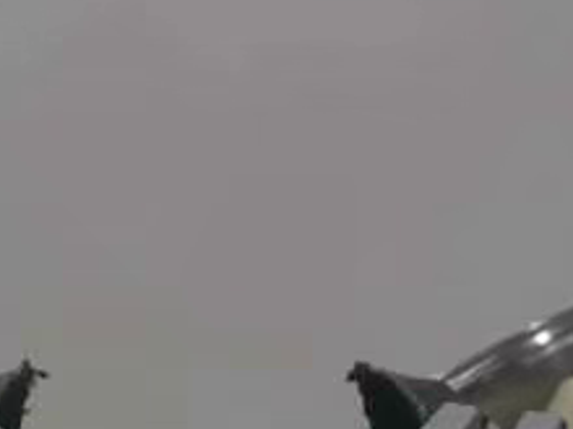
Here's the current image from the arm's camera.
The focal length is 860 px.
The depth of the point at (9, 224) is 61.1 cm.
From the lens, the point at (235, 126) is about 66.5 cm away.
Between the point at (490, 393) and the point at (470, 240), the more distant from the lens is the point at (470, 240).
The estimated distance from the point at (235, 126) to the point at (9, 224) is 18.9 cm.
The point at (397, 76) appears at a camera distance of 70.7 cm.
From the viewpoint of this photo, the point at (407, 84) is 70.9 cm away.
